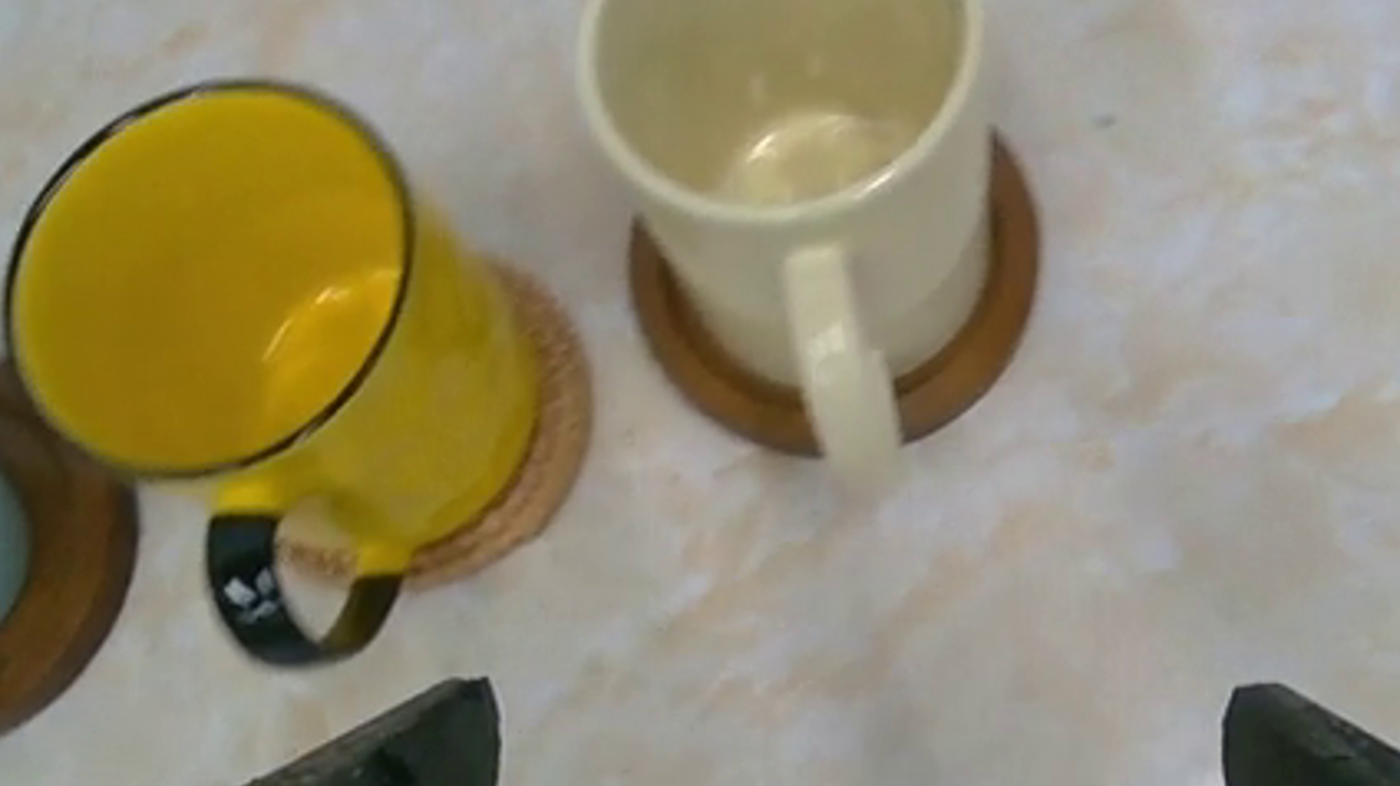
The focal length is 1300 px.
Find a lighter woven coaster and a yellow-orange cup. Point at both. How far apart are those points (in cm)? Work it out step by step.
Lighter woven coaster: pixel (556, 454), depth ≈ 33.5 cm
Yellow-orange cup: pixel (242, 315), depth ≈ 32.1 cm
Offset across the image ≈ 8.3 cm
Depth offset = 33.5 − 32.1 = 1.4 cm
Straight-line distance = √(offset across the image² + depth offset²) = √(8.3² + 1.4²) = 8.4 cm
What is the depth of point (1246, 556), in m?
0.32
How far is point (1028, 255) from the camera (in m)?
0.34
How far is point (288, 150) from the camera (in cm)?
28.4
